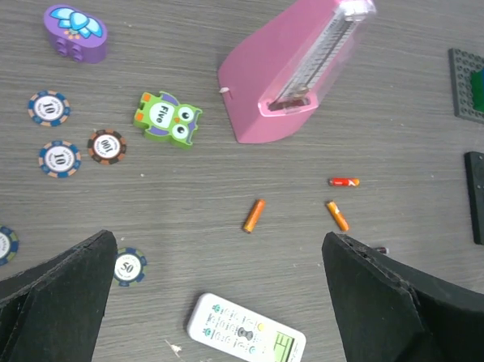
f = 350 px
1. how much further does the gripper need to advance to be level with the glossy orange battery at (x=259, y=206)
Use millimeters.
~178 millimeters
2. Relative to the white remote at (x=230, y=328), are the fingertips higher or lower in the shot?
higher
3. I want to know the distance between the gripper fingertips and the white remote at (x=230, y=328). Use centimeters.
~24.7 centimeters
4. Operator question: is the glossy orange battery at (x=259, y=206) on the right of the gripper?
yes
